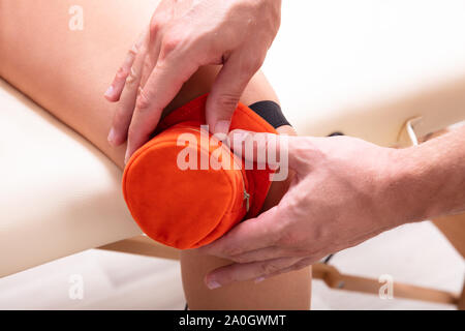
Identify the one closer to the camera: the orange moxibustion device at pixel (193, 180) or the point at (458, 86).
The orange moxibustion device at pixel (193, 180), by the look of it.
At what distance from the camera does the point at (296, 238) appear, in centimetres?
Somewhere near 54.9cm.
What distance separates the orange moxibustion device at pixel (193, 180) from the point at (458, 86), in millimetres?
349mm
